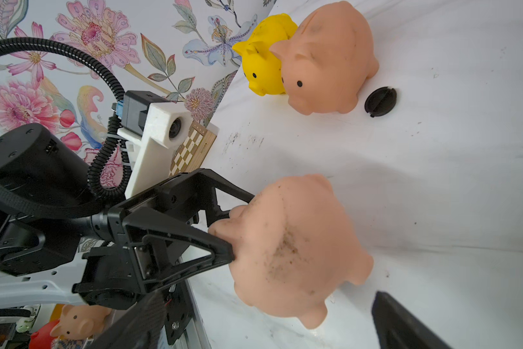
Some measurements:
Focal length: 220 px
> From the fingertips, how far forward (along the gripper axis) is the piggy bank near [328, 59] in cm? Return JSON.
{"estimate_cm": 19.3}
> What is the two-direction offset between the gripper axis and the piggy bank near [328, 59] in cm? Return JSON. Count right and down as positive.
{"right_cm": 6.3, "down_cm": -9.4}
